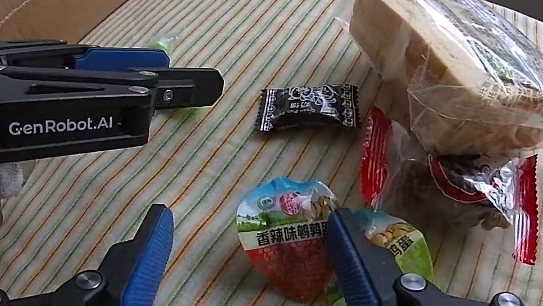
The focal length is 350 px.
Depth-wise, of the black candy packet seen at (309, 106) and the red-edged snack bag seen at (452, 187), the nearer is the red-edged snack bag.
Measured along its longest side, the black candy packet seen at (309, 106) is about 5.0 cm.
